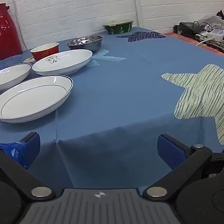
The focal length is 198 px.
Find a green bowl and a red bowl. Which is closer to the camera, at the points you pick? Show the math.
Green bowl: pixel (118, 26), depth: about 94.3 cm
Red bowl: pixel (45, 50), depth: about 63.0 cm
Compare the depths: 63.0 < 94.3
Closer to the camera: red bowl
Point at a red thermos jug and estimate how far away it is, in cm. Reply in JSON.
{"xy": [3, 31], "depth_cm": 88.7}
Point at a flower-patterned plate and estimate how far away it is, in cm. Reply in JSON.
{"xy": [63, 61], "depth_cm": 61.9}
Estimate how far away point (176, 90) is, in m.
0.35
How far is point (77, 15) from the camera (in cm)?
103.8
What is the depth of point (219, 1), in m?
1.15
